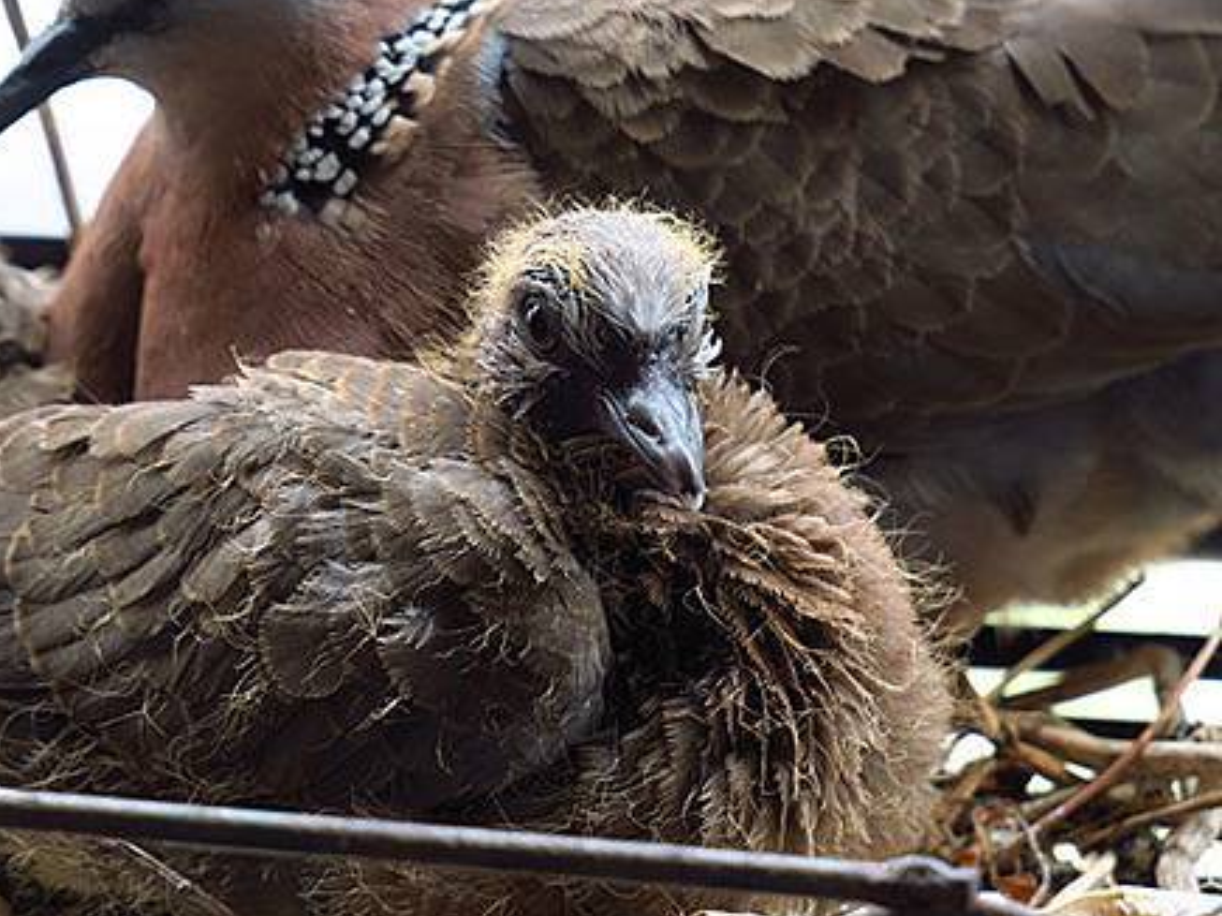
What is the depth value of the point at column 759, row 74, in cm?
about 40.9 centimetres
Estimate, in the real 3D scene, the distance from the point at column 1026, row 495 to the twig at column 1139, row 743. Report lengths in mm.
about 32 millimetres
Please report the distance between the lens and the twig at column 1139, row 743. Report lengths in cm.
about 39.9 centimetres
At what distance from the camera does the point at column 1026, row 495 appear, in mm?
about 418 millimetres
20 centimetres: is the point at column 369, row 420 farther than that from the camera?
yes
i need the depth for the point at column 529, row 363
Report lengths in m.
about 0.355 metres
